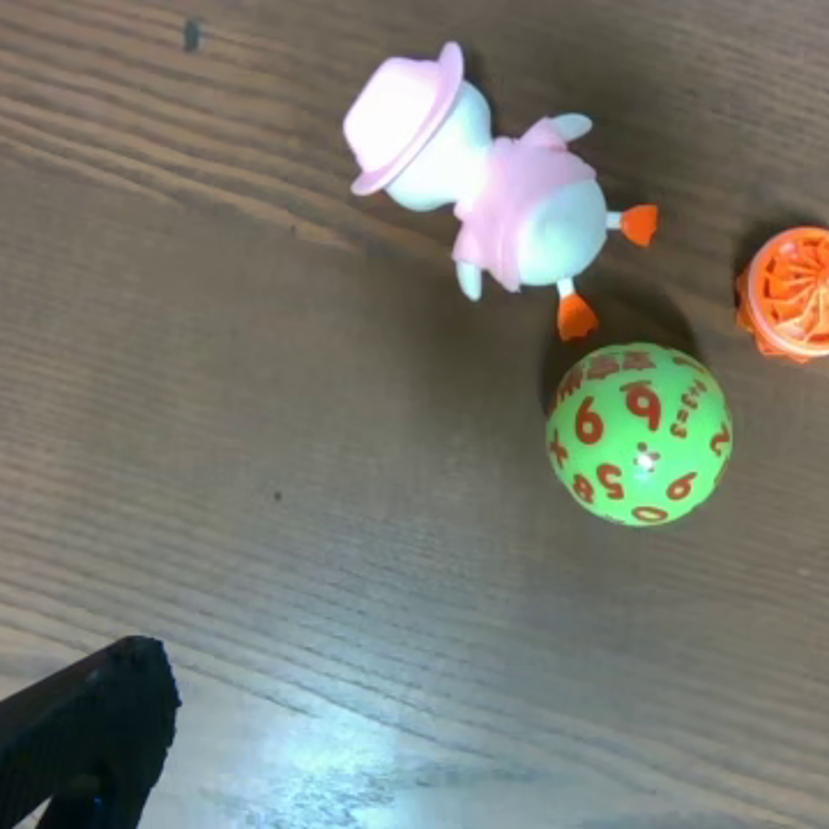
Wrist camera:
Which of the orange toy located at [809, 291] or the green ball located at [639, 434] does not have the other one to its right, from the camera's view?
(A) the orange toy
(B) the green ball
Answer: (A)
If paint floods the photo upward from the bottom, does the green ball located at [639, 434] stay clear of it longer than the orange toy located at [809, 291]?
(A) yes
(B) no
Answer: (B)
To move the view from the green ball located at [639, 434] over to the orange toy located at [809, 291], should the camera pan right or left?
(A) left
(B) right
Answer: (B)
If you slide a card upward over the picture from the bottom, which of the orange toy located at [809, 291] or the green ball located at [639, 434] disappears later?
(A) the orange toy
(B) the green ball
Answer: (A)
